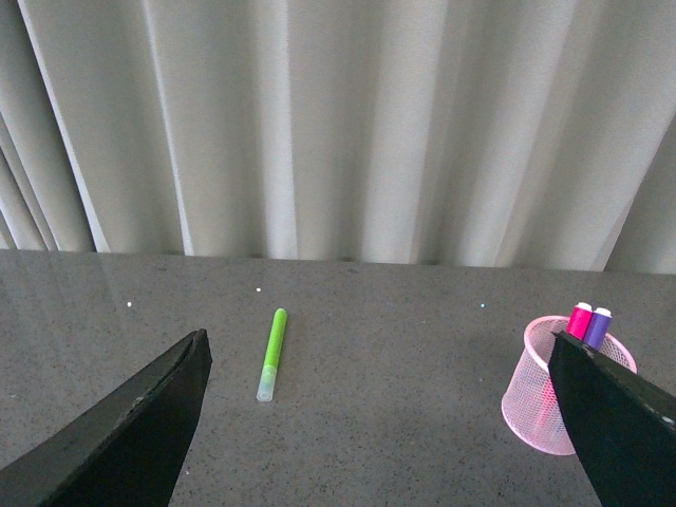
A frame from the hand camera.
From the camera, how far is point (546,251), in cm?
68.2
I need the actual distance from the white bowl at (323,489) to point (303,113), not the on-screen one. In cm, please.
Not in the image.
I need to know: is the purple pen over 60 centimetres from the camera?
No.
